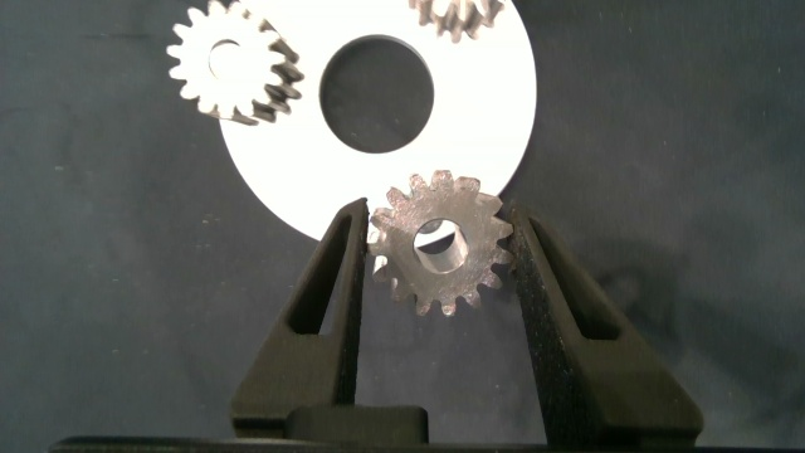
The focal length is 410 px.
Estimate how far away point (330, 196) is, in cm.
18.5
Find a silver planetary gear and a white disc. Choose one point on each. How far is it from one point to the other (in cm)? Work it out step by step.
Silver planetary gear: at (468, 19), depth ≈ 16.5 cm
White disc: at (308, 175), depth ≈ 18.4 cm
Gap in the image plane ≈ 9.2 cm
Depth gap = 18.4 − 16.5 = 1.9 cm
Total distance = √(gap in the image plane² + depth gap²) = √(9.2² + 1.9²) = 9.4 cm
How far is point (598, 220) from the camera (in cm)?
19.5
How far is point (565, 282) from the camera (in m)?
0.096
